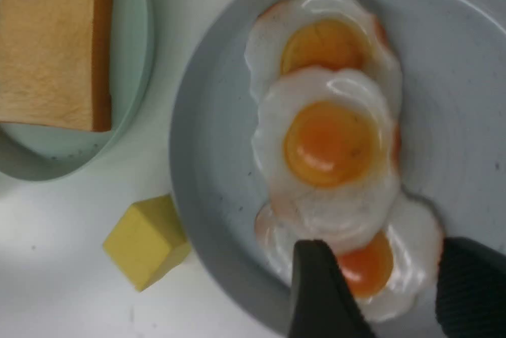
1. Should a rope on the grey plate at pixel [444, 12] be pulled rightwards to centre it in the frame?
no
2. Which way should the camera pan to push the grey plate at pixel [444, 12] out of the frame as quickly as possible: right or left?
left
